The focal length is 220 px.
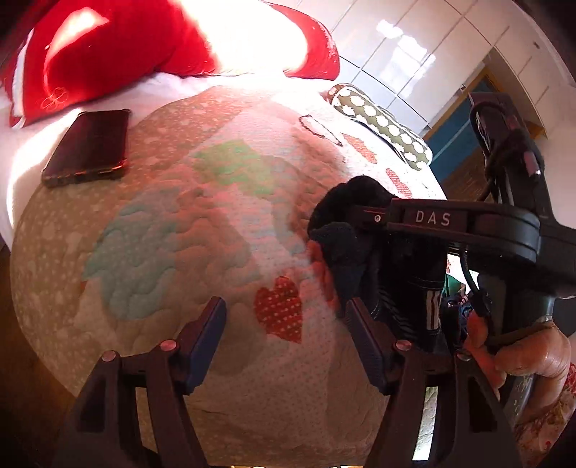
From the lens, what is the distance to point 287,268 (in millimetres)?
169

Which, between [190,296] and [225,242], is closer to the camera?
[190,296]

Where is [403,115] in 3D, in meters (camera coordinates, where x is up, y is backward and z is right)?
(1.250, -1.694, 1.148)

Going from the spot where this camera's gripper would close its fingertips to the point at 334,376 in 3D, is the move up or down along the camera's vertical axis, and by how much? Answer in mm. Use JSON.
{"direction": "down", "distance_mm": 63}

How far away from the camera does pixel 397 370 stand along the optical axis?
0.202ft

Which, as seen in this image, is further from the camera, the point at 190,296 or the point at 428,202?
the point at 190,296

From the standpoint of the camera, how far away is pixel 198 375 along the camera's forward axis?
66 mm

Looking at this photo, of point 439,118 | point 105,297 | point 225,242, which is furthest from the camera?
point 439,118

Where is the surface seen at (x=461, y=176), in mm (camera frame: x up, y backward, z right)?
(924, -2288, 2453)

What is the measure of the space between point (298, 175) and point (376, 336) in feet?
0.683

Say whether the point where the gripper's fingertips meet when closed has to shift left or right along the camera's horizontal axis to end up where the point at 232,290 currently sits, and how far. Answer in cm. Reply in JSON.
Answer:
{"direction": "left", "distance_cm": 3.4}

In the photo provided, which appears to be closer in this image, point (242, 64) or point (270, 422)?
point (270, 422)

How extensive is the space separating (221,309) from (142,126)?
8.51 inches

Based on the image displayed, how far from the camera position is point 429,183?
26.68 inches

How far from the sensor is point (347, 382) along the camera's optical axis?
0.138 metres

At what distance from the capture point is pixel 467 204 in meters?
0.072

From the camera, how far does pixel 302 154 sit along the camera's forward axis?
0.919 ft

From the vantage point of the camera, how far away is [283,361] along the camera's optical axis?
0.416 feet

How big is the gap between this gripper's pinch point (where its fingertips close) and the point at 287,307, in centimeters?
2.1

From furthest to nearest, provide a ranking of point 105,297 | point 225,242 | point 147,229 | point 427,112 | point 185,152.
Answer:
1. point 427,112
2. point 185,152
3. point 225,242
4. point 147,229
5. point 105,297

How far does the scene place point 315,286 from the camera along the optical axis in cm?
17.3

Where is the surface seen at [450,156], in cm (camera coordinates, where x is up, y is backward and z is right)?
(127.9, -245.3, 244.9)

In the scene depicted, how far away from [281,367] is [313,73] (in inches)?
36.93

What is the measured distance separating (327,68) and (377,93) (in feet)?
4.060

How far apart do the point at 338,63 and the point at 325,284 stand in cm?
121.0

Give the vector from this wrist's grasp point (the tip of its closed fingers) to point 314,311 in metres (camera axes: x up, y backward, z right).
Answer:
(-0.017, -0.028, 0.021)

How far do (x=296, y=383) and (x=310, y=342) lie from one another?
0.031m
